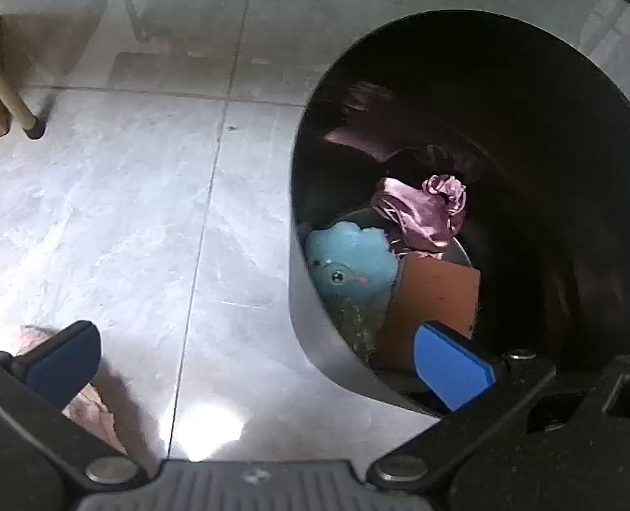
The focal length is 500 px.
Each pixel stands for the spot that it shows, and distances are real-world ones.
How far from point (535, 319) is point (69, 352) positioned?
13.58 inches

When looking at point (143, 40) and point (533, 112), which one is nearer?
point (533, 112)

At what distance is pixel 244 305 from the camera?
0.469m

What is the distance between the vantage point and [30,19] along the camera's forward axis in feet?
1.748

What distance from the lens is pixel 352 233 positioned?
1.479 ft

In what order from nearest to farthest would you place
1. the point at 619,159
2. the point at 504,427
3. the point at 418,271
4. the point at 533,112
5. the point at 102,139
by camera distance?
the point at 504,427 < the point at 619,159 < the point at 533,112 < the point at 418,271 < the point at 102,139

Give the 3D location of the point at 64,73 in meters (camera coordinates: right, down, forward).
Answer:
(-0.303, -0.219, 0.516)

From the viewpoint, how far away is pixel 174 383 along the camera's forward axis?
17.50 inches

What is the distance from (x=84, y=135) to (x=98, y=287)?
17.7cm

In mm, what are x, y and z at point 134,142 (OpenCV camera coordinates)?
(-195, -121, 500)

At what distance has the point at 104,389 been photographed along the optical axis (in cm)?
43.6

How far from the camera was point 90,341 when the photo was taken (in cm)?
12.7

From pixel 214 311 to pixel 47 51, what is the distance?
0.398m

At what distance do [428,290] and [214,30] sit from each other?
0.393m

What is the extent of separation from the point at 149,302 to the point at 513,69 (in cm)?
37.7

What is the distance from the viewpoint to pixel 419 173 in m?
0.432

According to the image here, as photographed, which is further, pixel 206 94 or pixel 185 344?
pixel 206 94

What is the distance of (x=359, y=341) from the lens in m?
0.402

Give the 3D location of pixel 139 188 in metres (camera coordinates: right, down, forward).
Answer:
(-0.182, -0.069, 0.488)

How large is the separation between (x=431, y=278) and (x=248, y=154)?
231 millimetres

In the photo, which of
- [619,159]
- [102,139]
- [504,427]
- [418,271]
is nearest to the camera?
[504,427]

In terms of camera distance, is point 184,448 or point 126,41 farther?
point 126,41

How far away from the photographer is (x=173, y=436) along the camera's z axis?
43.2 cm
